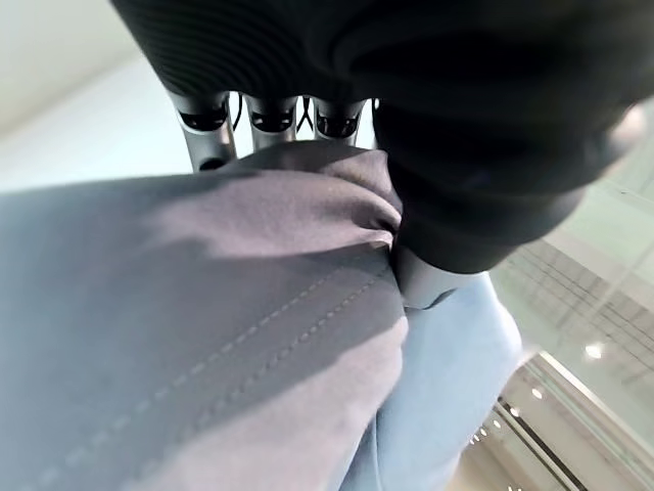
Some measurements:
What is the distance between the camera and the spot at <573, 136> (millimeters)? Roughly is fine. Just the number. 53
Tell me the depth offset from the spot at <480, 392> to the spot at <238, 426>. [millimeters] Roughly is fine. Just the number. -48
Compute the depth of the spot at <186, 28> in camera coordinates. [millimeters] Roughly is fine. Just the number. 66
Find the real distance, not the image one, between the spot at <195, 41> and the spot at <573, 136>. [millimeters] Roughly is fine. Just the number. 77
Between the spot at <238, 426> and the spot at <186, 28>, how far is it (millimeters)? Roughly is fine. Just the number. 86
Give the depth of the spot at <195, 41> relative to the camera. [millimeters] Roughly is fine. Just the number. 70
